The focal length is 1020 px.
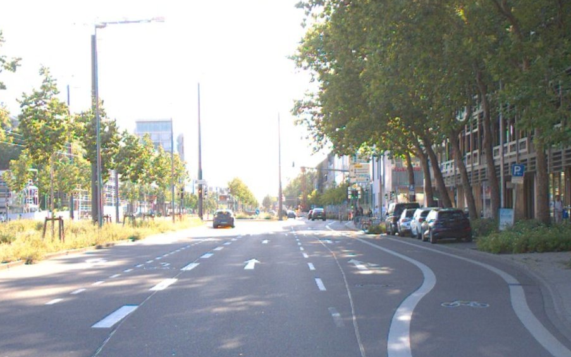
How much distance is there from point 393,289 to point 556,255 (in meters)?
10.8

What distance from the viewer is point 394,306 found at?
16.4 metres

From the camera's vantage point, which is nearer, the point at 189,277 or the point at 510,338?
the point at 510,338

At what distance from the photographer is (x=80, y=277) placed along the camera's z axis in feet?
75.8

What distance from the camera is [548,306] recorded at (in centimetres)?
1663

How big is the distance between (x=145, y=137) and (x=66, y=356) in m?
56.3

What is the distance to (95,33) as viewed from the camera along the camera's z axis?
1692 inches

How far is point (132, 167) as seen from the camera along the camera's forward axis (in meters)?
56.8

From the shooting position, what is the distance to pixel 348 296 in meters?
18.2

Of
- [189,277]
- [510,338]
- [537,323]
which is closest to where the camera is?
[510,338]

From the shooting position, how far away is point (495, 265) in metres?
27.8

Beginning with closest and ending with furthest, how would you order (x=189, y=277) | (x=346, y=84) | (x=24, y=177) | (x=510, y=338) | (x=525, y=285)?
(x=510, y=338) → (x=525, y=285) → (x=189, y=277) → (x=346, y=84) → (x=24, y=177)

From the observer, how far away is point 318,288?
20.1m

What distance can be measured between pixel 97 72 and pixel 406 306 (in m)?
29.1

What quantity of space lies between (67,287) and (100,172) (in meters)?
26.8

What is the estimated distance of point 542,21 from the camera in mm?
37897

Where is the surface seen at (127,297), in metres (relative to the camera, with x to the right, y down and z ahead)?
(-2.81, 2.01, 18.03)

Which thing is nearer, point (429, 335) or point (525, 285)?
point (429, 335)

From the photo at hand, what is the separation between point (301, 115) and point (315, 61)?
965cm

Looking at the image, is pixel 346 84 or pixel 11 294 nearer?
pixel 11 294

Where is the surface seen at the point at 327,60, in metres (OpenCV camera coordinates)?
(2.81, -7.39, 67.84)

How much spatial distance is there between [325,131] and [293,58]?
5530mm

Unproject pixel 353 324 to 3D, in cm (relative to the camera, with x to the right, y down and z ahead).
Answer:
(93, 190, 1392)
